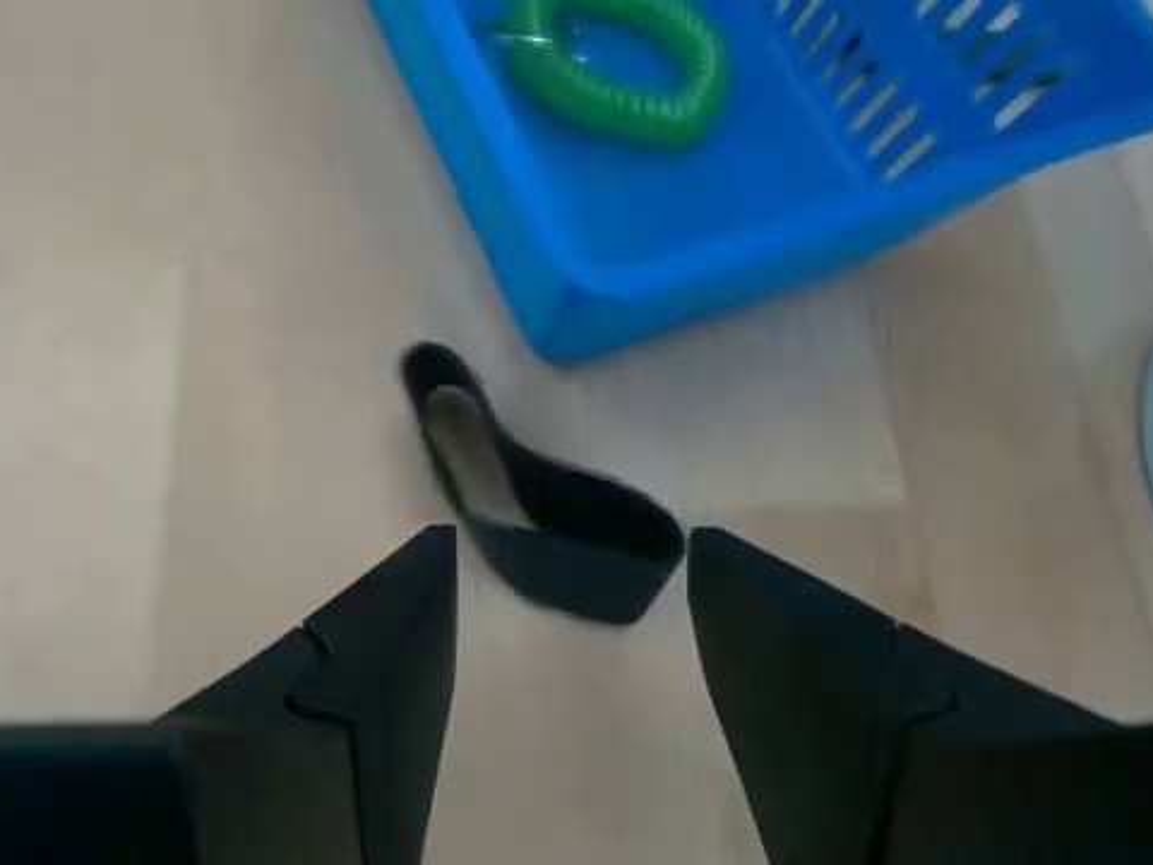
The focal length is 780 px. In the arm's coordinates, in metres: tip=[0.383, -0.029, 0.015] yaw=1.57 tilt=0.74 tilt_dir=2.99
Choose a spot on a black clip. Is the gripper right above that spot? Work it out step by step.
Black clip: pixel (539, 498)
Spot straight below the gripper: (553, 588)
Offset right in the picture ≈ -0.002 m
Offset up in the picture ≈ 0.015 m
Picture right, in the arm's axes = (cos(yaw), sin(yaw)) = (cos(1.57), sin(1.57)) = (0.001, 1.000)
Picture up, in the arm's axes = (-sin(yaw), cos(yaw)) = (-1.000, 0.001)
Move = offset right * picture right + offset up * picture up = -0.002 * (0.001, 1.000) + 0.015 * (-1.000, 0.001) = (-0.015, -0.002) m
New position = tip + move = (0.383, -0.029) + (-0.015, -0.002) = (0.368, -0.031) m
Length of the move = sqrt((-0.015)^2 + (-0.002)^2) = 0.015 m
Lined up (within 0.02 m)? 0.015 < 0.02, so yes
